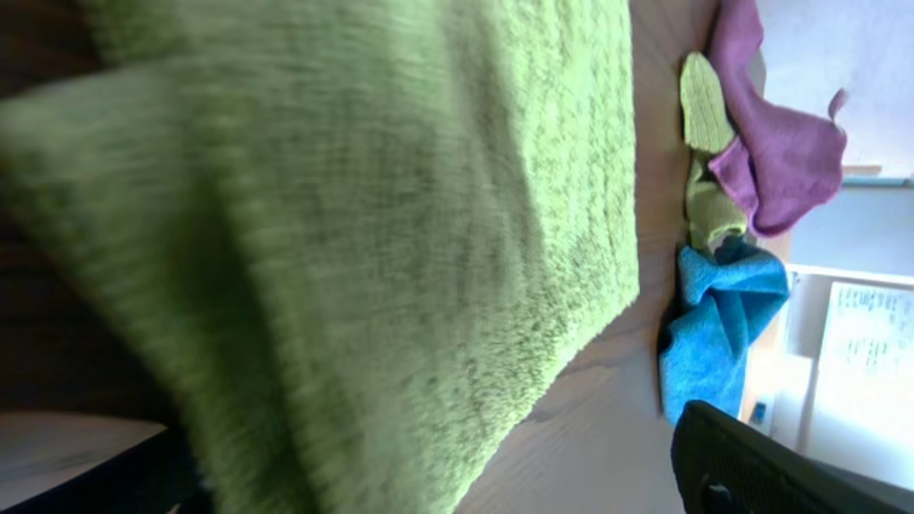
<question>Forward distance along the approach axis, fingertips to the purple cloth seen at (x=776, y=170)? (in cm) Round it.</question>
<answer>28</answer>
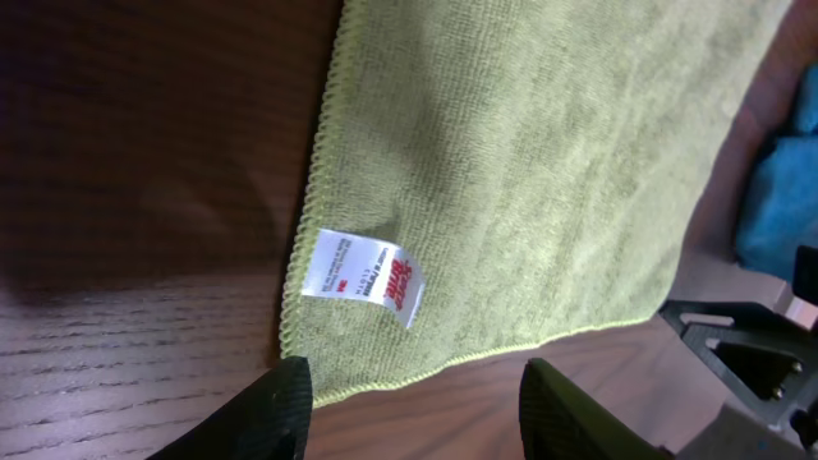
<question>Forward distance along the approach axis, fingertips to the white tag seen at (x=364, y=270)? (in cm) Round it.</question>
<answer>4</answer>
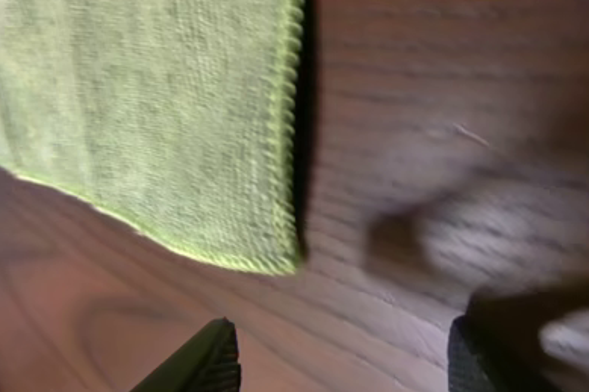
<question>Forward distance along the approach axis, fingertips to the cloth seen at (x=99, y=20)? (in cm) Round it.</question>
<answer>8</answer>
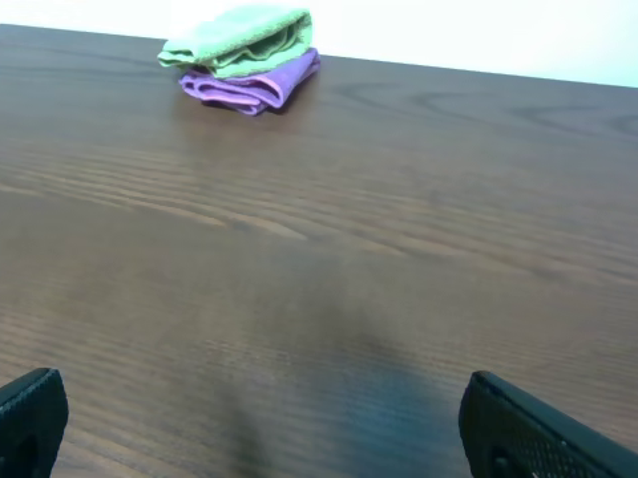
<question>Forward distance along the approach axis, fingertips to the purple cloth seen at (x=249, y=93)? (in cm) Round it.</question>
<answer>39</answer>
